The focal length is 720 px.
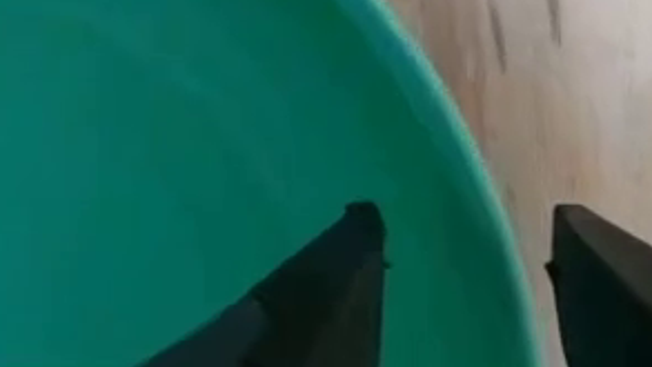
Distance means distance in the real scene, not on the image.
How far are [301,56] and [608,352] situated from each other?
0.255ft

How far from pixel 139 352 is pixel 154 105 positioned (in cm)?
5.3

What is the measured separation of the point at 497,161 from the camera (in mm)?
153

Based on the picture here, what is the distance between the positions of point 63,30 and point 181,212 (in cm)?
4.3

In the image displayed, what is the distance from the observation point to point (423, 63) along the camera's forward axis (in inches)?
5.81

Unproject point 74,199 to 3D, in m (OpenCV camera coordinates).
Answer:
(-0.052, 0.003, 0.157)

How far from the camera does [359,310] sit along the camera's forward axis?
0.080m

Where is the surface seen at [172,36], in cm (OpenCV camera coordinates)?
(-3.0, -2.9, 14.2)

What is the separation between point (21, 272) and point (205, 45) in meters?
0.065

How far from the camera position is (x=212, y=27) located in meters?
0.139

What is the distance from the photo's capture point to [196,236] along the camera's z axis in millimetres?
153

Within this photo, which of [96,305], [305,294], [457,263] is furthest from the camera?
[96,305]

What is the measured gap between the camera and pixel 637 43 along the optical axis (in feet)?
0.468

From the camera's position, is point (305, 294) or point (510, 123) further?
point (510, 123)

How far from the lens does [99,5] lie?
0.143 metres

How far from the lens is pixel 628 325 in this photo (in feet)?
0.256

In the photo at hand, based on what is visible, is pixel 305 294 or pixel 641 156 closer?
pixel 305 294
